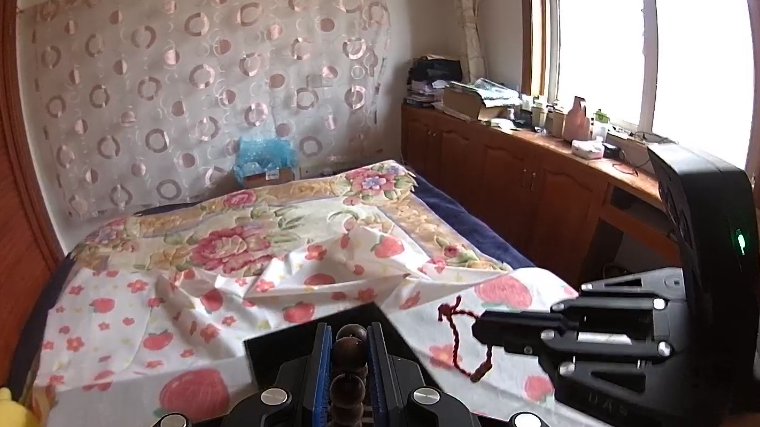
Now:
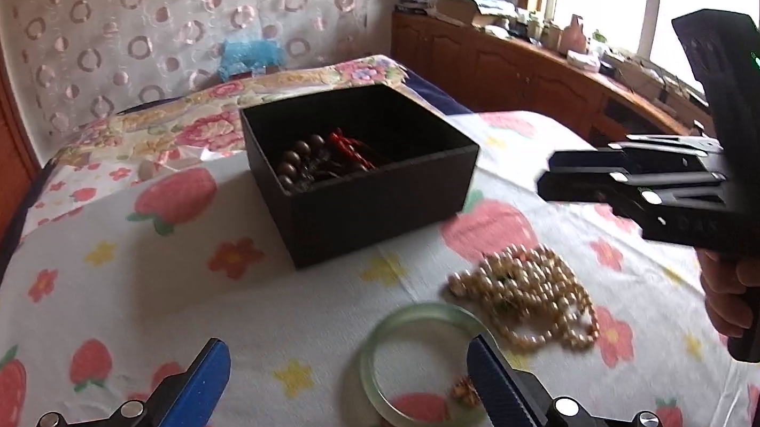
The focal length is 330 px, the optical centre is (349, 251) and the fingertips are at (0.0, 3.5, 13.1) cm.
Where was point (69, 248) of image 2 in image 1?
[106, 425]
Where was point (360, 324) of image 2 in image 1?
out of view
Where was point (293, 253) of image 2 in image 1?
out of view
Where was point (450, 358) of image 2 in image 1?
out of view
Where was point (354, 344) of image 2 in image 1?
out of view
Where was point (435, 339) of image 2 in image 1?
out of view
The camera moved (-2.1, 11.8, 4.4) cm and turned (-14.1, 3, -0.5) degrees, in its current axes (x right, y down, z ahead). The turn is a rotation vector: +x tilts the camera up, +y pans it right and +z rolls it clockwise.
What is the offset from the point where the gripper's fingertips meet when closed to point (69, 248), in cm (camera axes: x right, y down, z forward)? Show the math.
Match in image 1: (106, 425)
Lens distortion: too large to triangulate
Depth ≈ 20.1 cm
Right of the camera ≈ -23.4 cm
Down from the camera ≈ -0.2 cm
From the fingertips = (right, down, depth) - fingertips = (-23.4, -0.2, 20.1) - (0.0, 3.5, 13.1) = (-23.4, -3.7, 7.0) cm
Between the fingers? no
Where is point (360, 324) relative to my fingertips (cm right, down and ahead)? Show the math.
Match in image 1: out of view, so can't triangulate
Depth ≈ 16.9 cm
Right of the camera = (x - centre x) * depth / focal length = (360 - 349) * 16.9 / 330 = 0.6 cm
Down from the camera = (y - centre y) * depth / focal length = (324 - 251) * 16.9 / 330 = 3.7 cm
From the fingertips = (right, down, depth) - fingertips = (0.6, 3.7, 16.9) - (0.0, 3.5, 13.1) = (0.6, 0.2, 3.8) cm
Between the fingers? no
